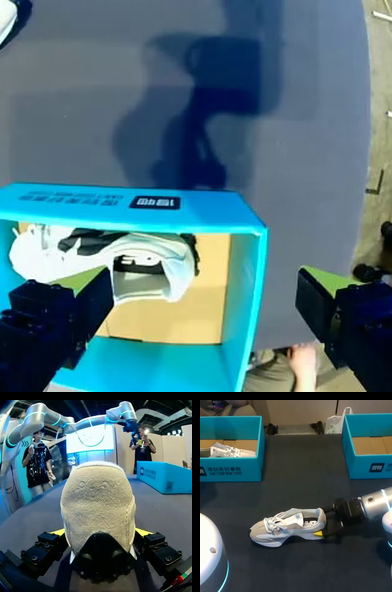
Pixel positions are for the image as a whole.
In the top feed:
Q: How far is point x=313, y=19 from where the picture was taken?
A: Around 0.309 metres
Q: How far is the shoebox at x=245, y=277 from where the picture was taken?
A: Around 0.292 metres
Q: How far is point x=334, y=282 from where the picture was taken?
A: Around 0.090 metres
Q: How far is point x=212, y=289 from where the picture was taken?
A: Around 0.405 metres
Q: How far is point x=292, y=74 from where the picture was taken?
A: Around 0.332 metres
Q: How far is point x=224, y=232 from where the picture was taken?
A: Around 0.234 metres
